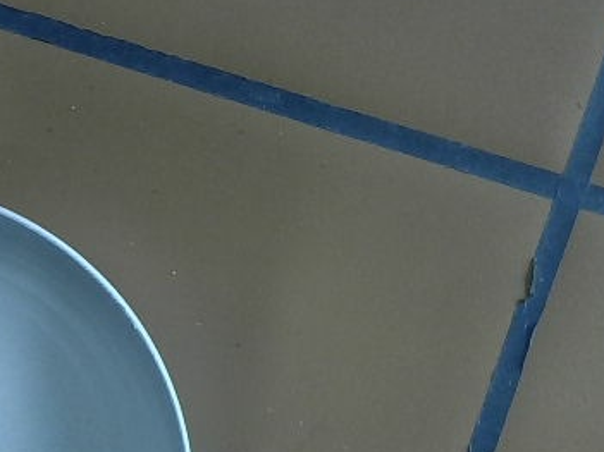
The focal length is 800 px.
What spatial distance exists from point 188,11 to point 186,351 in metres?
0.133

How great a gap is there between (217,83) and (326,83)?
1.64 inches

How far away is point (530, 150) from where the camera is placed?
1.001 feet

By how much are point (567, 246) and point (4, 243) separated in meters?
0.213

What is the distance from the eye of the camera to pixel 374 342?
12.29 inches

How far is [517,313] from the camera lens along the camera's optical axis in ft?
1.017

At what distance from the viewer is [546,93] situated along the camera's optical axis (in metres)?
0.303

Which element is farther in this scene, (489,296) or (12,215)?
(489,296)

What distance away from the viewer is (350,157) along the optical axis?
307 mm

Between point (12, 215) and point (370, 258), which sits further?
point (370, 258)

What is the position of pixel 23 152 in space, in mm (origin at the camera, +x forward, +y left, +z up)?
(310, 110, 29)

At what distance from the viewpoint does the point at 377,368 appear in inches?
12.33

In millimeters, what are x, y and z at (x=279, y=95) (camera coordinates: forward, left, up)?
(305, 9, 50)

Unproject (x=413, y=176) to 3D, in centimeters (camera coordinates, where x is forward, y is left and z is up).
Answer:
(30.7, -4.3, 1.9)

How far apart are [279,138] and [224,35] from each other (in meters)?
0.045

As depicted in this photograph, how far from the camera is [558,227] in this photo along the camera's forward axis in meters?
0.307

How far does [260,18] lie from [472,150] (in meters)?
0.095

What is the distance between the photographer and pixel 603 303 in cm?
30.9

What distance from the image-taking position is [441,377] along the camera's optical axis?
0.313 meters

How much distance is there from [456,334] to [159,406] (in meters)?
0.117

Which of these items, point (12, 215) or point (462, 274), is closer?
point (12, 215)
